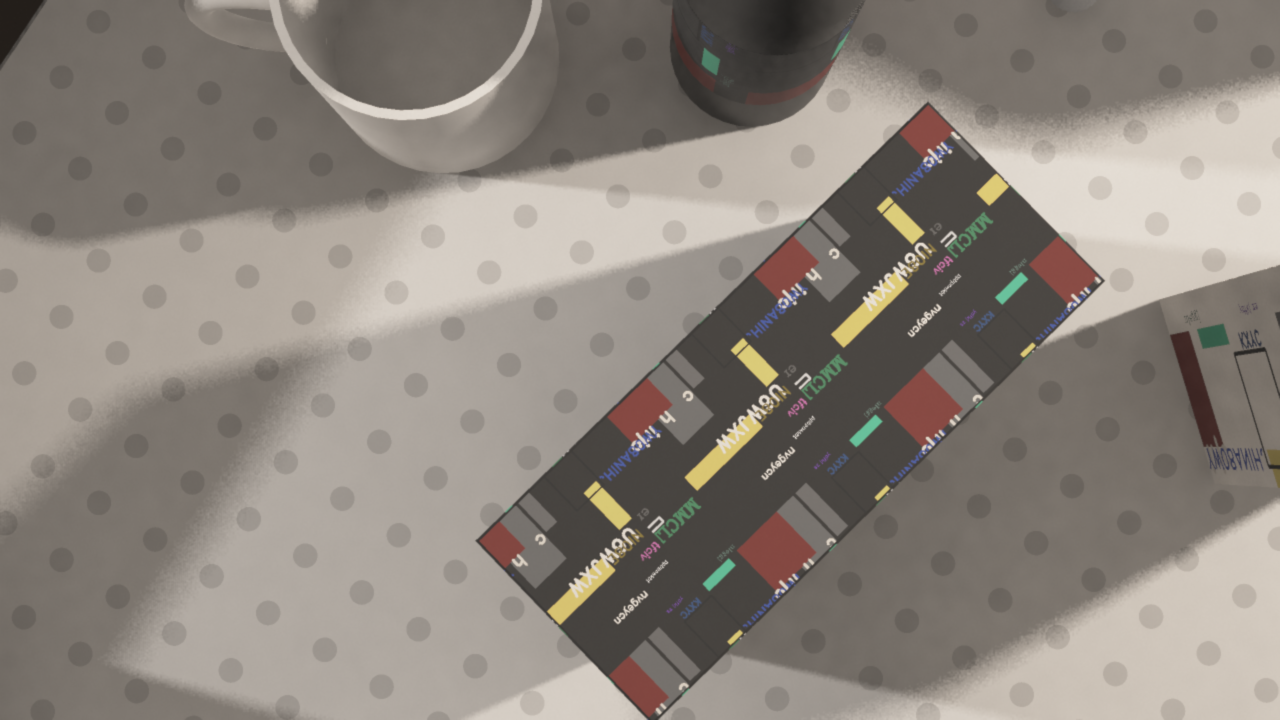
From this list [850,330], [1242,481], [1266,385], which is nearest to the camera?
[850,330]

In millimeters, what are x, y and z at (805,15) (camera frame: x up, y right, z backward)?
(97, 47, -480)

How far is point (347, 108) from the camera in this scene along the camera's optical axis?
527 mm

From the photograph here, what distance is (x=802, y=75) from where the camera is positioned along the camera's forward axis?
550 millimetres

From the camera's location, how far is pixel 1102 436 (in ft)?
2.04

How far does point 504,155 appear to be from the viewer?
625mm

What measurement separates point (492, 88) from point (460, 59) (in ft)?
0.34

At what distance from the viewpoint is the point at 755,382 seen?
0.42 metres

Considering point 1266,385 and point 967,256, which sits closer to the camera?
point 967,256

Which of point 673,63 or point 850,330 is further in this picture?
point 673,63

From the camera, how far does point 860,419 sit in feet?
1.38

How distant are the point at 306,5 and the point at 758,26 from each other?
0.17 metres

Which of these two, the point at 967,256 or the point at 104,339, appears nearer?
the point at 967,256

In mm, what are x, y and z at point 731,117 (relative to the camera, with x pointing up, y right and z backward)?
(87, 33, -614)

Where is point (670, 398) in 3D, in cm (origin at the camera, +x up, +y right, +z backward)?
(-1.0, 0.8, -42.2)

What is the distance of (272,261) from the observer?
0.62 m

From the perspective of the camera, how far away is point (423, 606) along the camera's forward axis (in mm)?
617

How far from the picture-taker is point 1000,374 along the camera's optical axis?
42.3 cm

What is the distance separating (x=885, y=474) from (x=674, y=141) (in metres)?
0.24

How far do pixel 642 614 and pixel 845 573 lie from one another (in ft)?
0.70

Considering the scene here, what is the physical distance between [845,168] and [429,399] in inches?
6.86

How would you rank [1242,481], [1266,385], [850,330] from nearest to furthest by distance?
[850,330], [1266,385], [1242,481]

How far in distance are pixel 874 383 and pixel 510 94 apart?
0.606 feet
